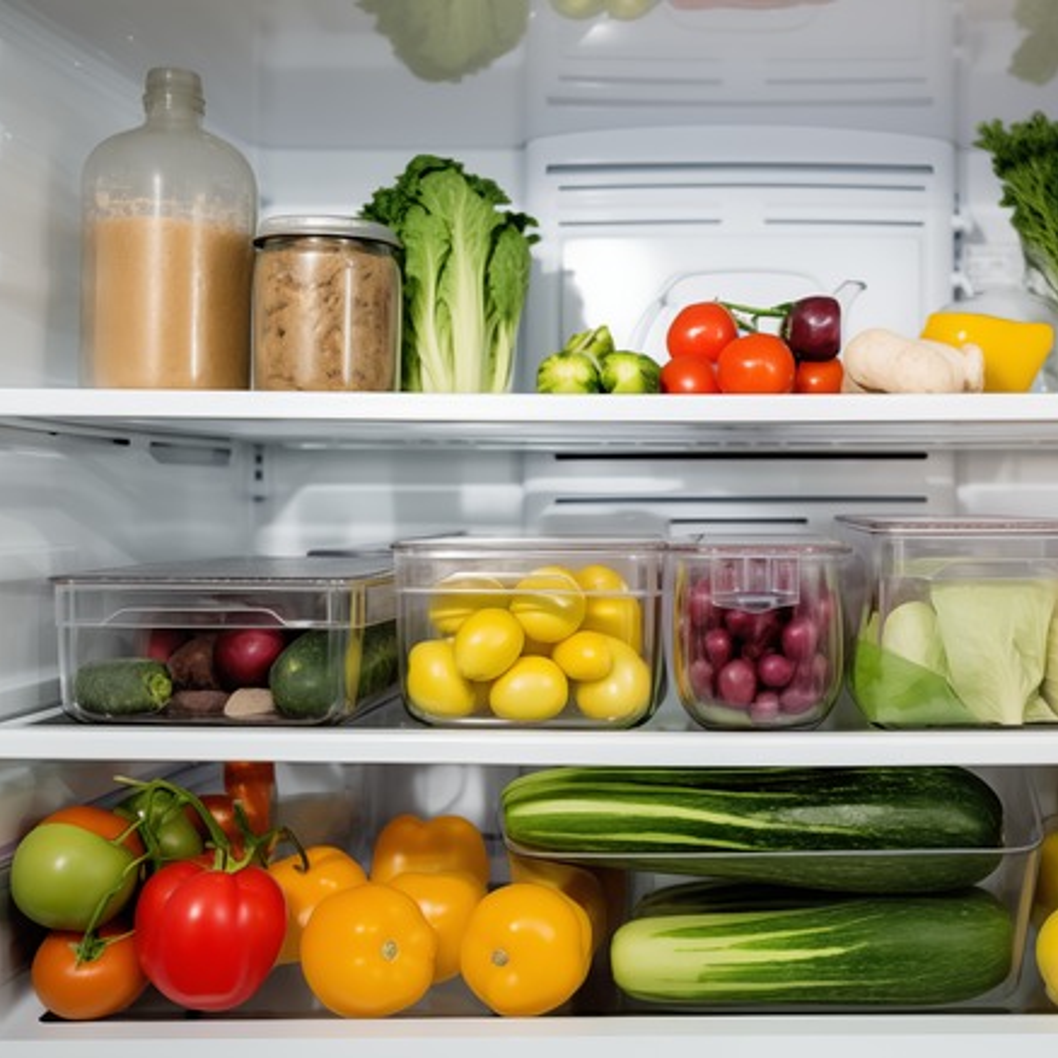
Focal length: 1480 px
| the green zucchini near (x=769, y=824) distance from viewpoint | 76.5cm |
| depth of the clear glass bottle near (x=167, y=250) | 75.9cm |
| greater camera distance (the spot at pixel (x=351, y=817), the spot at pixel (x=578, y=602)) | the spot at pixel (x=351, y=817) |
| the spot at pixel (x=969, y=590) depth estimate | 74.3cm |
| the spot at pixel (x=107, y=455) z-depth | 85.1cm |
